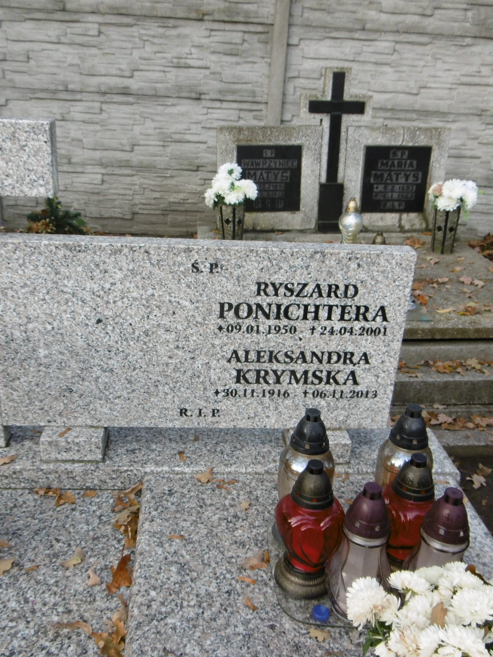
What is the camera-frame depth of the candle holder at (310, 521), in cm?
113.7
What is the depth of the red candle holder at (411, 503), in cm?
135.6
